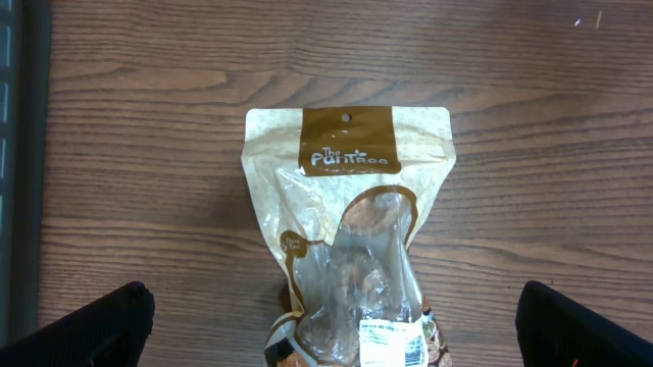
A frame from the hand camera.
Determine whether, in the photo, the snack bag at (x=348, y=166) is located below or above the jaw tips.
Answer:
above
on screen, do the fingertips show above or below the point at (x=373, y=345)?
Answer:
above
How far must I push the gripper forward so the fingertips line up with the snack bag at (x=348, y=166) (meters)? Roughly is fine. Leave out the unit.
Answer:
0.14
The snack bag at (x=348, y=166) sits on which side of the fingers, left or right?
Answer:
right
